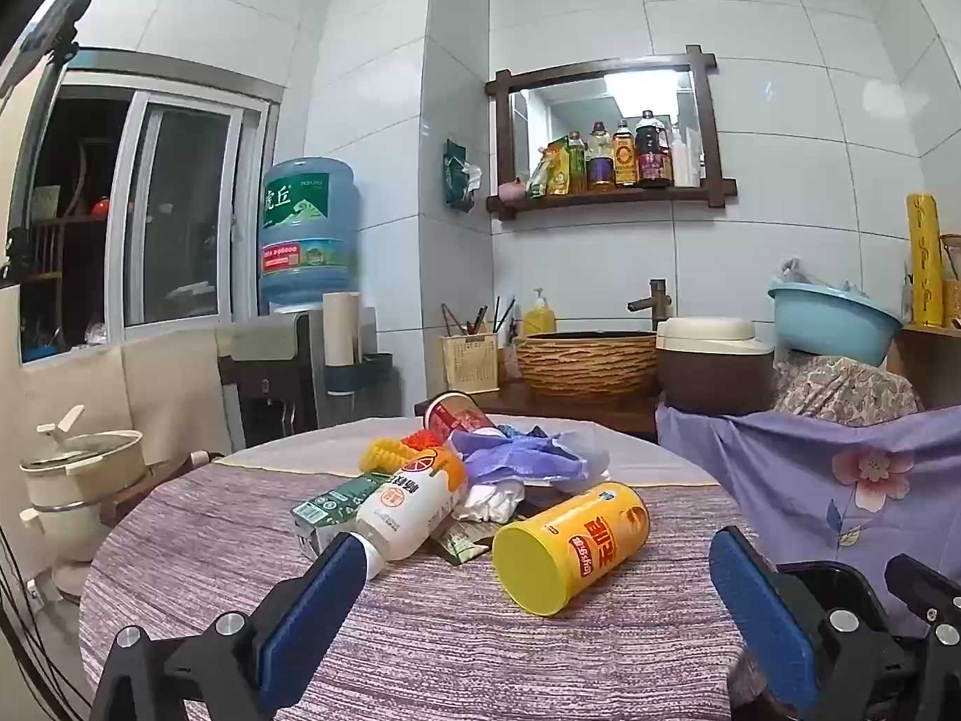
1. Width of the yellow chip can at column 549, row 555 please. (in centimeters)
about 6cm
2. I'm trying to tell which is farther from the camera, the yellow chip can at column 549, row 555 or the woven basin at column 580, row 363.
the woven basin
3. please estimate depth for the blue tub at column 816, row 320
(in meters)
about 0.75m
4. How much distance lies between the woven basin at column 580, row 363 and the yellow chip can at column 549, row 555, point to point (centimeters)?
about 66cm
